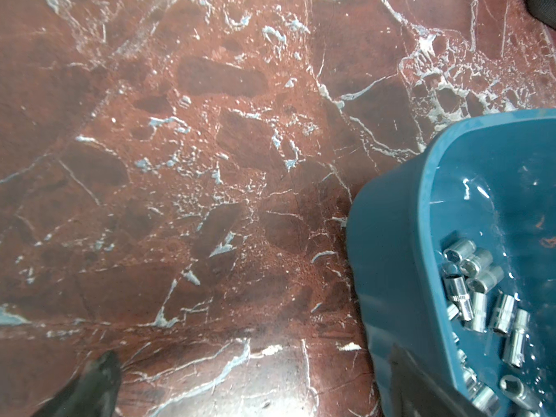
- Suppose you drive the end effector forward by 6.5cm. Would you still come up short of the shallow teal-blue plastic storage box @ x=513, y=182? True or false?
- True
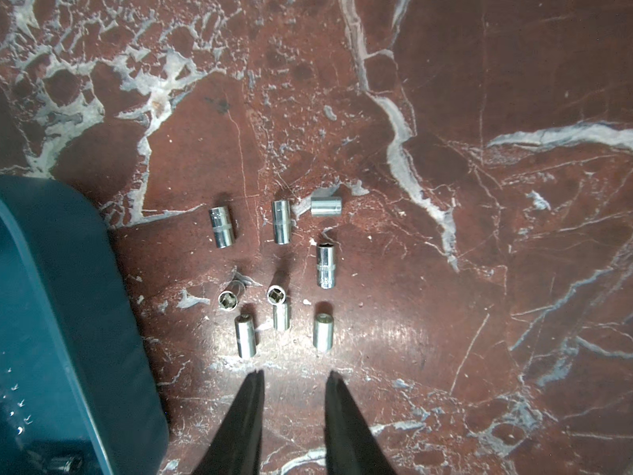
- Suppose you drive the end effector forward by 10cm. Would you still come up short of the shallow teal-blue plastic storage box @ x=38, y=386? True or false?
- False
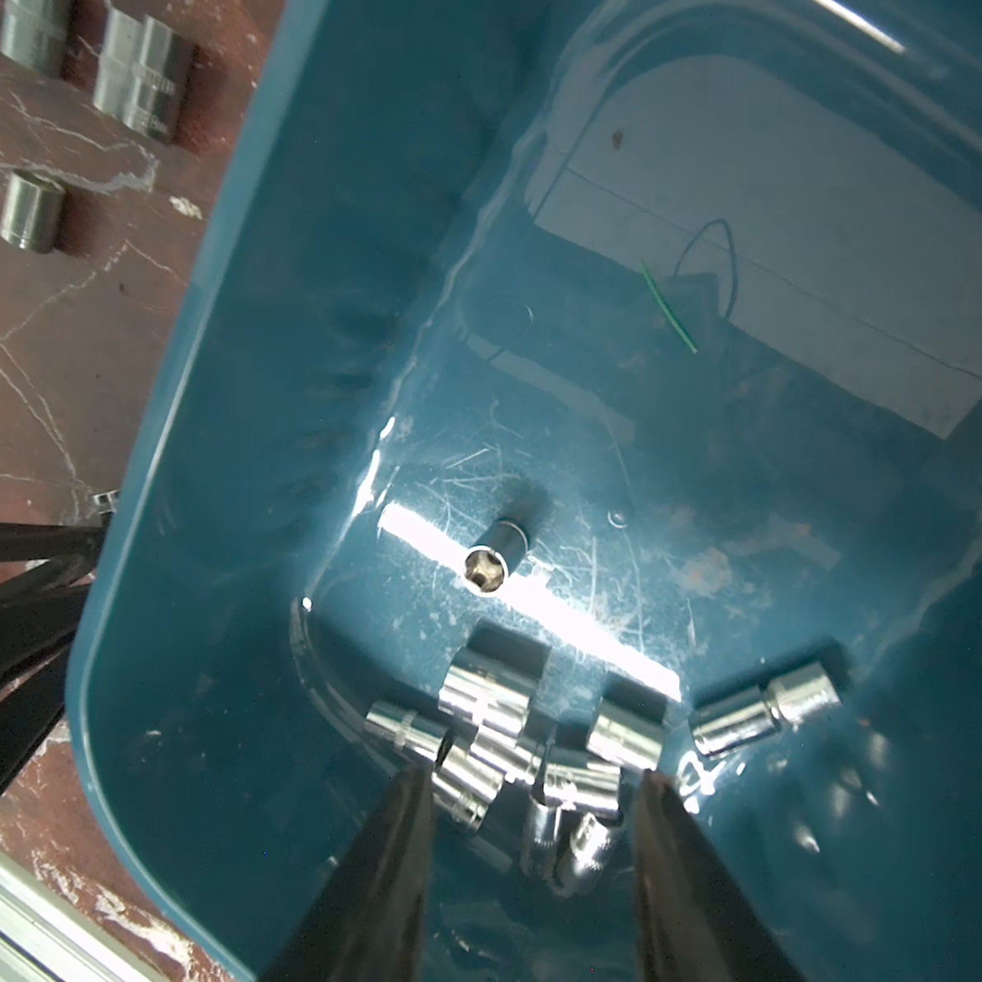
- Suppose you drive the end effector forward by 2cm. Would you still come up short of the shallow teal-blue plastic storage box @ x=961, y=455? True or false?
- True
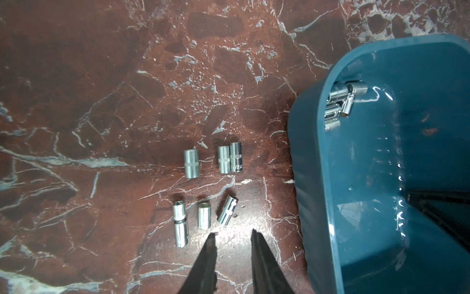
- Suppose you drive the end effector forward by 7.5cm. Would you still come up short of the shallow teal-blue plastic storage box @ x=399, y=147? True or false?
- True
